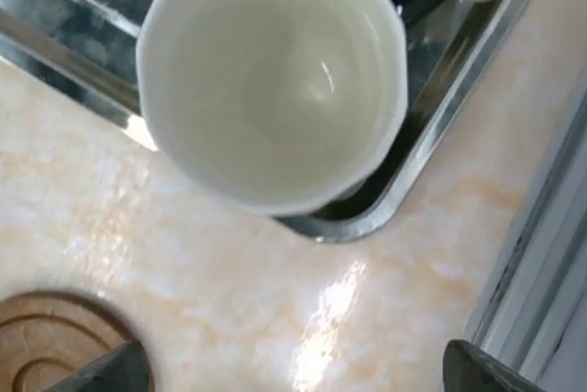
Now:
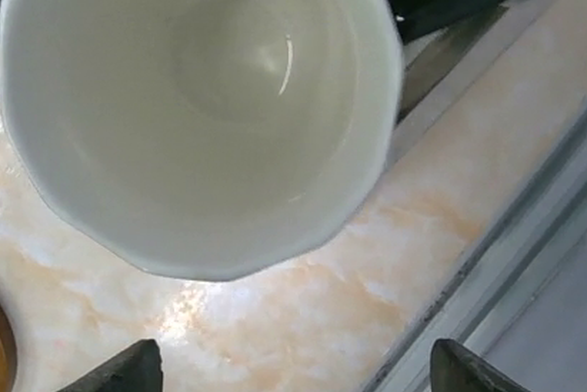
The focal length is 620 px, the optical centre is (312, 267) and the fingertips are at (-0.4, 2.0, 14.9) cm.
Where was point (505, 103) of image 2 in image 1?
[514, 88]
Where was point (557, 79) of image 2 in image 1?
[553, 59]
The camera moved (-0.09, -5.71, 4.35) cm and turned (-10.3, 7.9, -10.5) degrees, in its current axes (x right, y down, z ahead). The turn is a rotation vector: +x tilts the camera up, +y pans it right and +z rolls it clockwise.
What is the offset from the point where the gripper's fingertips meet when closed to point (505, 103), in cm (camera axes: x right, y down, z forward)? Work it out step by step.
Same point in image 1: (514, 88)
Lens distortion: small
With the camera's turn undone = (514, 88) rotated by (10.3, -7.9, 10.5) degrees = (473, 4)
Shift in y = 4 - 103 = -99 px
Pixels from centre = 4 - 267 = -263 px
Depth = (focal length * move down - pixels from centre * move ahead) / shift = (620 * (-5.71) - (-263) * 4.35) / (-99) = (-3540.2 - (-1144.05)) / (-99) = -2396.15 / (-99) = 24.2 cm
Right of the camera = (x - centre x) * depth / focal length = (505 - 312) * 24.2 / 620 = 7.5 cm
Down from the camera = (y - centre y) * depth / focal length = (103 - 267) * 24.2 / 620 = -6.4 cm
From the fingertips = (right, down, depth) - fingertips = (7.5, -6.4, 24.2) - (-0.4, 2.0, 14.9) = (7.9, -8.4, 9.3) cm
Between the fingers? no
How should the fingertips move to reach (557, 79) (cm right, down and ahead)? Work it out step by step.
Same point in image 1: (553, 59)
Lens distortion: small
With the camera's turn undone = (553, 59) rotated by (10.3, -7.9, 10.5) degrees = (517, -17)
Shift in y = -17 - 79 = -96 px
Pixels from centre = -17 - 267 = -284 px
Depth = (focal length * move down - pixels from centre * move ahead) / shift = (620 * (-5.71) - (-284) * 4.35) / (-96) = (-3540.2 - (-1235.4)) / (-96) = -2304.8 / (-96) = 24.0 cm
Right of the camera = (x - centre x) * depth / focal length = (557 - 312) * 24.0 / 620 = 9.5 cm
Down from the camera = (y - centre y) * depth / focal length = (79 - 267) * 24.0 / 620 = -7.3 cm
From the fingertips = (right, down, depth) - fingertips = (9.5, -7.3, 24.0) - (-0.4, 2.0, 14.9) = (9.9, -9.3, 9.1) cm
Between the fingers? no
